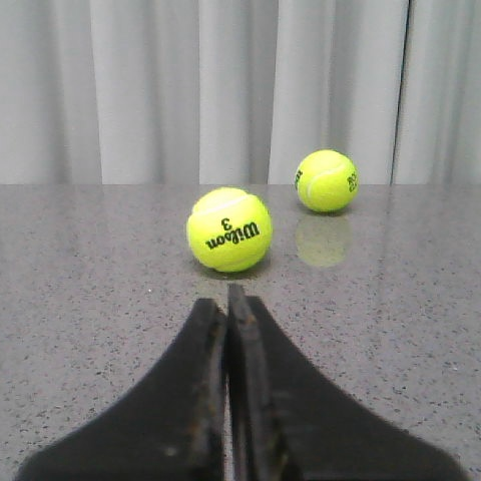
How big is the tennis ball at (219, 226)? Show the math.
True size ≈ 6.6 cm
Opposite edges: (190, 215), (269, 245)
Apparent size = √((269 − 190)² + (245 − 215)²) = 85 px
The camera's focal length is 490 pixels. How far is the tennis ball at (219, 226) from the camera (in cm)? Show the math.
Depth = focal length × true size ÷ apparent size = 490 × 6.6 ÷ 85 = 38.0 cm
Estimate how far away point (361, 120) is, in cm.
64.0
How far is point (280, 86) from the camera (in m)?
0.615
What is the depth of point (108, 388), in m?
0.269
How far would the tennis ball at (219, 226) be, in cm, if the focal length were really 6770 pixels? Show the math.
Depth = focal length × true size ÷ apparent size = 6770 × 6.6 ÷ 85 = 525.7 cm
